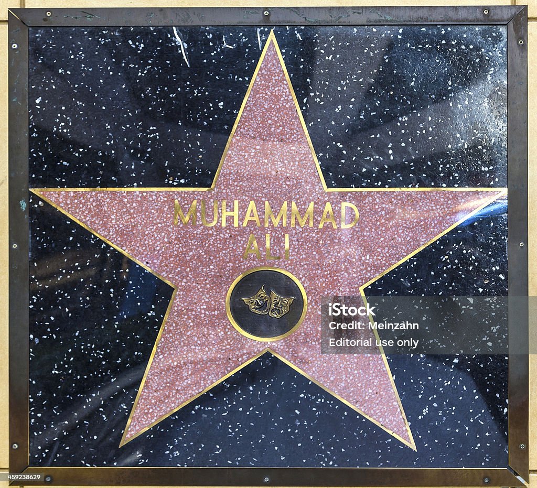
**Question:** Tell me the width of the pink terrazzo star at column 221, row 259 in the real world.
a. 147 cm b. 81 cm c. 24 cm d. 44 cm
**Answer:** b. 81 cm

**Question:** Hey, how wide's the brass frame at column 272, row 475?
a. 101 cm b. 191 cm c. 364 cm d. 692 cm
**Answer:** a. 101 cm

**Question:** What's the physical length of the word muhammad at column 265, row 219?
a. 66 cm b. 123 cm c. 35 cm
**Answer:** c. 35 cm

